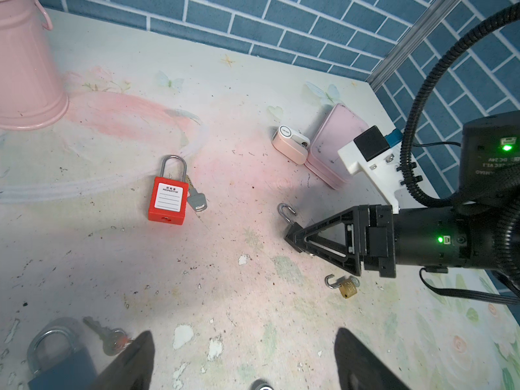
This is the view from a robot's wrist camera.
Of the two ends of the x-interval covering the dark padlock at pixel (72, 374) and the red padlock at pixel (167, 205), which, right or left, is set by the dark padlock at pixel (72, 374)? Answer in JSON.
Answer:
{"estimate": "left"}
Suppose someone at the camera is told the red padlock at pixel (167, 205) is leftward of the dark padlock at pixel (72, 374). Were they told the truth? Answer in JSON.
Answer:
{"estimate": "no"}
